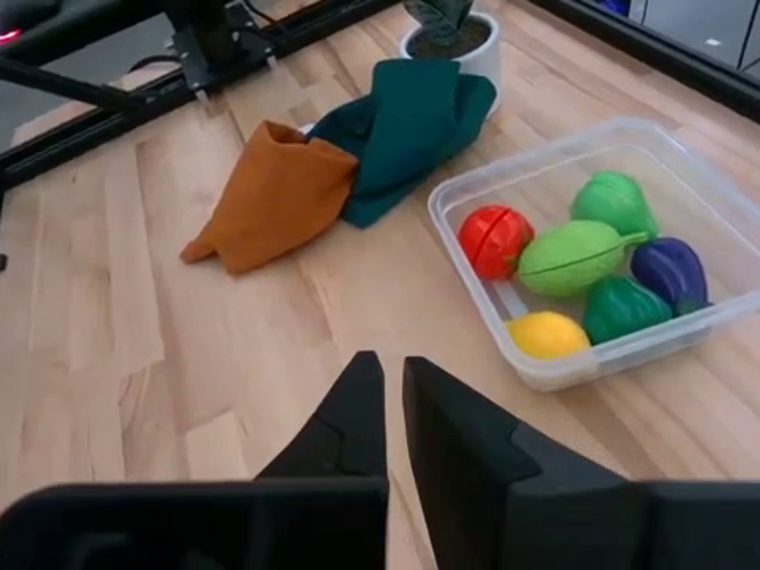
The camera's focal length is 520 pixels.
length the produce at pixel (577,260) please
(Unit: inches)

2.7

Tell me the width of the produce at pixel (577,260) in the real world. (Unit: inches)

1.8

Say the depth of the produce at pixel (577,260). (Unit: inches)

13.3

